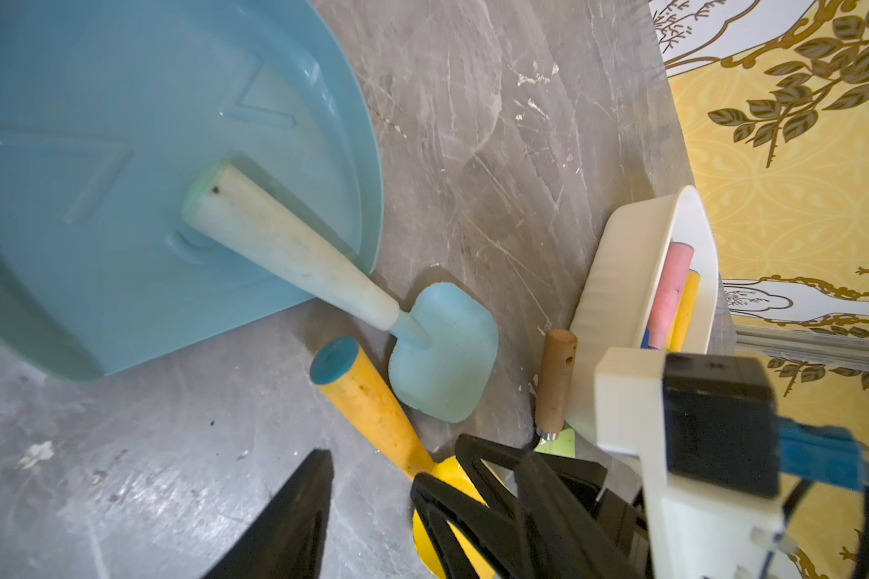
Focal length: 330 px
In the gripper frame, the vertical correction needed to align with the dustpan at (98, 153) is 0.08 metres up.
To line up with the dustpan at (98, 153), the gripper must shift left.
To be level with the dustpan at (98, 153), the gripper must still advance 0.06 metres.
